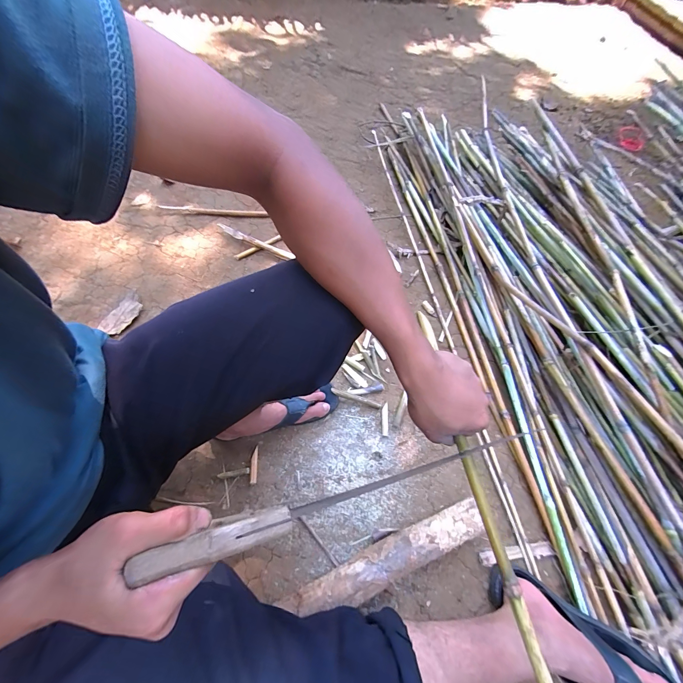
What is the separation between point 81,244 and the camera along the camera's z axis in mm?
889

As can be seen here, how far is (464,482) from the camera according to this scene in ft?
2.189

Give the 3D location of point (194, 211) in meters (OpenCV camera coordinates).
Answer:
(-0.474, -0.418, 0.991)

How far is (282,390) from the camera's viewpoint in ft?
1.256

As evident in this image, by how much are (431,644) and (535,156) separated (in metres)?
1.197

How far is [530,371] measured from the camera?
29.74 inches

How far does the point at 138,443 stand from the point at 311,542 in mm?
380

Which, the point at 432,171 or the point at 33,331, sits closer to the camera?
the point at 33,331

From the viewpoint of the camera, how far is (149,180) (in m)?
1.057

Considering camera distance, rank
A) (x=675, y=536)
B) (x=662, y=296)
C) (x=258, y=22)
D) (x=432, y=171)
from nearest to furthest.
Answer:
(x=675, y=536) → (x=662, y=296) → (x=432, y=171) → (x=258, y=22)

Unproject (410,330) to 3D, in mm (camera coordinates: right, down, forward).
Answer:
(65, -10, 289)

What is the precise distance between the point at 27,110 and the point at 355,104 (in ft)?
5.197

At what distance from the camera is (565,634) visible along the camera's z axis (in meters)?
0.488

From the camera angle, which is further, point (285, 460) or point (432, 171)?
point (432, 171)

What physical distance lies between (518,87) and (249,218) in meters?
1.645

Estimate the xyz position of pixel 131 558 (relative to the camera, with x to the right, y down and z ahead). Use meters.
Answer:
(-0.143, 0.147, 0.209)

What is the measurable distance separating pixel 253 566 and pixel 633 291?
3.304 ft

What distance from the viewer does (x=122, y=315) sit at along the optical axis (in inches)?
30.19

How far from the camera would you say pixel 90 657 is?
0.975 ft

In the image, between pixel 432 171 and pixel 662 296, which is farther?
pixel 432 171

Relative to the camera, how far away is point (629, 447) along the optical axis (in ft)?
2.038

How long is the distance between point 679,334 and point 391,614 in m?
0.801

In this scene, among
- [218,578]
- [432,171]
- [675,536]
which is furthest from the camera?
[432,171]
